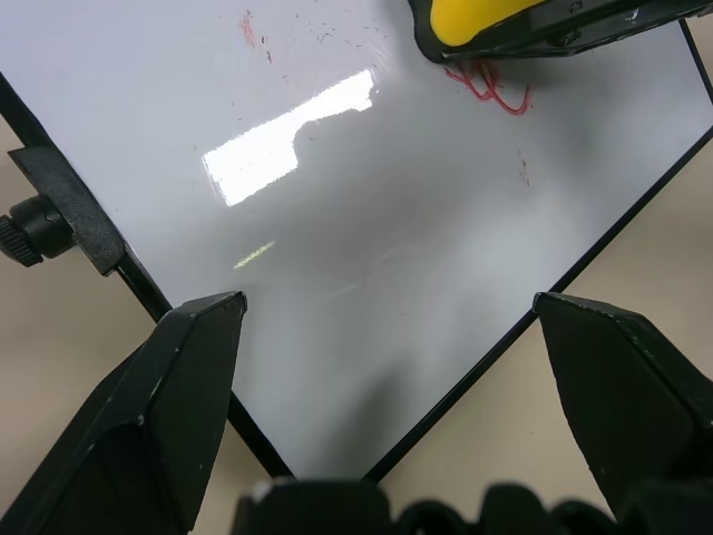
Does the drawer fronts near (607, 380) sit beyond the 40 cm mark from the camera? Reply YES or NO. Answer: I can't find the drawer fronts in this picture.
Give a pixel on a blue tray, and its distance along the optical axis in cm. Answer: I don't see a blue tray.
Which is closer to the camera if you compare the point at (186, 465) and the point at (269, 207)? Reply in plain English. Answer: Out of the point at (186, 465) and the point at (269, 207), closest to the camera is the point at (186, 465).
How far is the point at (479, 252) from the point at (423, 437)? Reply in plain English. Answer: The real-world distance between the point at (479, 252) and the point at (423, 437) is approximately 6.4 cm.
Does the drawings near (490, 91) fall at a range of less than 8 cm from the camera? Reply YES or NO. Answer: NO.
